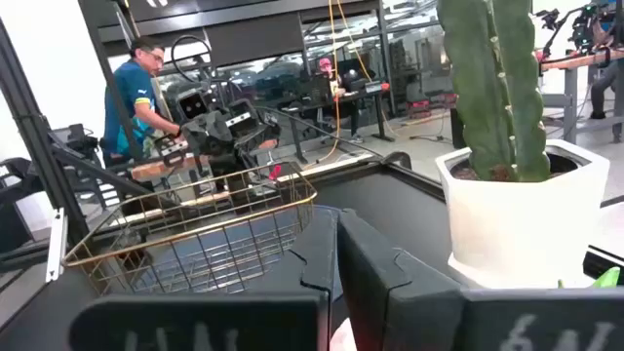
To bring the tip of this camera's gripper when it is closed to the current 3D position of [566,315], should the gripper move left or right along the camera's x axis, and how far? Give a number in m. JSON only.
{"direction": "right", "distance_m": 0.018}

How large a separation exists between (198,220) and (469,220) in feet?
1.85

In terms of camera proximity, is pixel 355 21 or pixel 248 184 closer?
pixel 248 184

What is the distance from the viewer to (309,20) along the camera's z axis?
13.580 ft

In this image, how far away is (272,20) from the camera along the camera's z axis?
4.07m

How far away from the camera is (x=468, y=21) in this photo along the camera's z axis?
0.26 meters

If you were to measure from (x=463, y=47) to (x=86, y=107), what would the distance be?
445.2 cm

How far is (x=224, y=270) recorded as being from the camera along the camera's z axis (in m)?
0.48

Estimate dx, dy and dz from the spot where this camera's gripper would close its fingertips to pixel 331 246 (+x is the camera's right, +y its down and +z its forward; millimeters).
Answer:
(-5, 0, -30)

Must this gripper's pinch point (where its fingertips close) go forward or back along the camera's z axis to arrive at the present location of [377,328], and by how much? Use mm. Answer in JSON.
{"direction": "back", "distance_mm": 46}

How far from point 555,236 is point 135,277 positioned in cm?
56.0

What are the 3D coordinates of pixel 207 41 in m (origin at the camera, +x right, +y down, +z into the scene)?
(-1.270, -1.655, 3.958)

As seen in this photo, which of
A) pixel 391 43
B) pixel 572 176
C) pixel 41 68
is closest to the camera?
pixel 572 176

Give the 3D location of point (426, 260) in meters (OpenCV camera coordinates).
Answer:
(0.154, 0.114, 0.410)

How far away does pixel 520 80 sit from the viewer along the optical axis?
0.26 m

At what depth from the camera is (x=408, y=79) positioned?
4.59 metres

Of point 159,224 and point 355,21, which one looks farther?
point 355,21

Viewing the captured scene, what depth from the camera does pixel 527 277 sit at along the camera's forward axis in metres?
0.29

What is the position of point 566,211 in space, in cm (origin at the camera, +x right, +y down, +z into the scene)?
(21.3, 3.1, 25.7)

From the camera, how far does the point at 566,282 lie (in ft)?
0.93

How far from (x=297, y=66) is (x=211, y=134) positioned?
3931 mm

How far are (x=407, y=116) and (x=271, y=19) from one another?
7.645 feet

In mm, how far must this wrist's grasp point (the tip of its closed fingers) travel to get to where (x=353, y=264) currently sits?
30

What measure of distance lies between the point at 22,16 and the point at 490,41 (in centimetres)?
484.8

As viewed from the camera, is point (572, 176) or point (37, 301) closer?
point (572, 176)

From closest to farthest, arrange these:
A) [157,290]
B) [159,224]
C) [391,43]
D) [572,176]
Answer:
[572,176]
[157,290]
[159,224]
[391,43]

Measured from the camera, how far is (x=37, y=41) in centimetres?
351.8
